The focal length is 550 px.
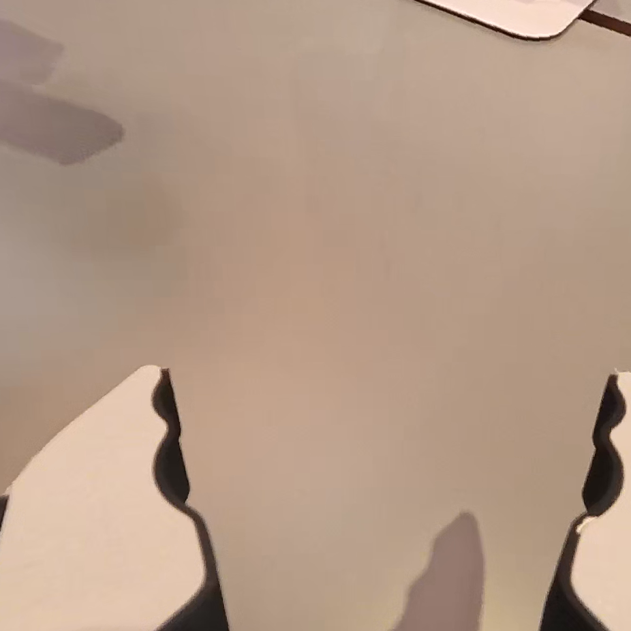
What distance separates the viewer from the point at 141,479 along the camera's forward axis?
0.089 metres

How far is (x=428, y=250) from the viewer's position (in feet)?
1.004

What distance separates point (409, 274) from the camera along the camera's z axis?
29.6 centimetres

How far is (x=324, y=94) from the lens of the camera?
1.321ft

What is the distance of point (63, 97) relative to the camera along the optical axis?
1.346ft

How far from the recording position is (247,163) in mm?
359

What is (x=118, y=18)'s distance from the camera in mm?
471
